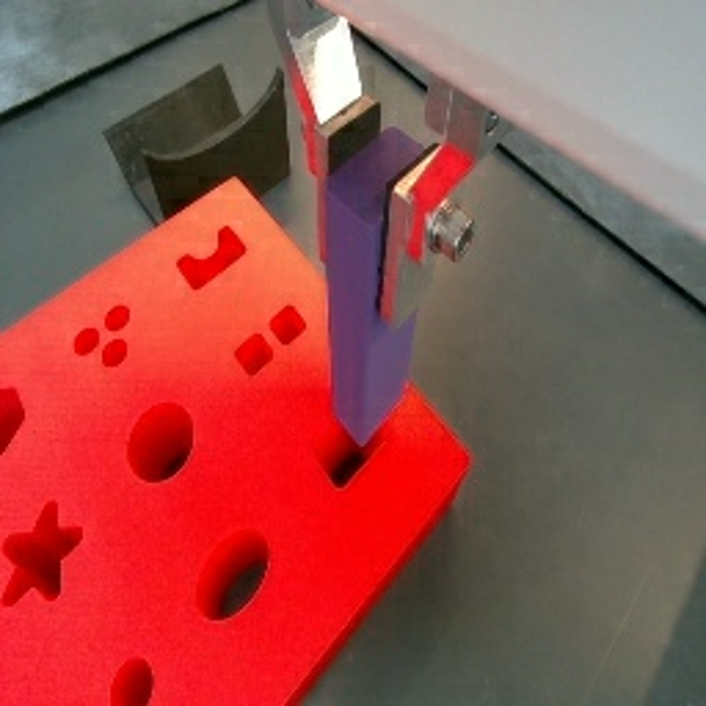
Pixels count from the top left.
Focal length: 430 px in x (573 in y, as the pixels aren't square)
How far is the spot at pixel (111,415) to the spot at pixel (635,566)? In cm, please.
31.0 cm

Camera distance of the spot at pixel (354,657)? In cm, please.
23.2 cm

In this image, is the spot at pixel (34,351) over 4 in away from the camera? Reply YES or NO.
YES

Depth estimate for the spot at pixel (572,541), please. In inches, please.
10.3 in

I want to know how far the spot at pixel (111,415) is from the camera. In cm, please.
23.5 cm

